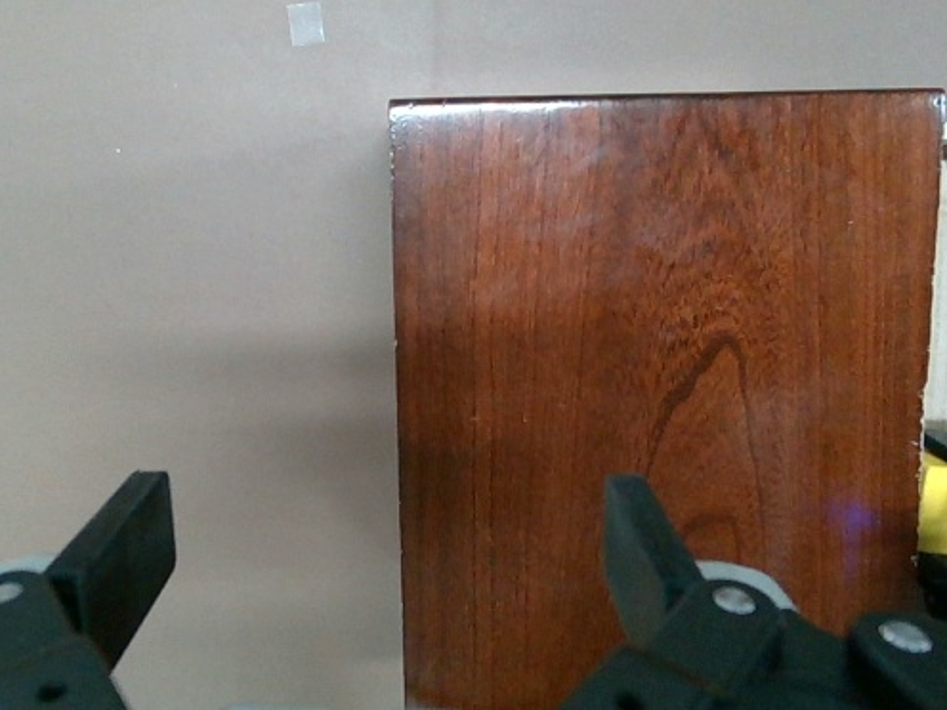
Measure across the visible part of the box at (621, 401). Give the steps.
True size ≈ 25.2 cm
Edge pixels: (397, 406), (920, 395)
Size in the image = sqrt((920 - 397)^2 + (406 - 395)^2) = 523 px
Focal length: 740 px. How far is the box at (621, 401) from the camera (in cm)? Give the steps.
Depth = focal length * true size / size in the image = 740 * 25.2 / 523 = 35.7 cm
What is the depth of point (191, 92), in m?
0.538
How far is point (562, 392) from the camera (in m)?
0.351
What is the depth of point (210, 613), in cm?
58.2
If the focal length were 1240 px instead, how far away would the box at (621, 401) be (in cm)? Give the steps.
Depth = focal length * true size / size in the image = 1240 * 25.2 / 523 = 59.7 cm
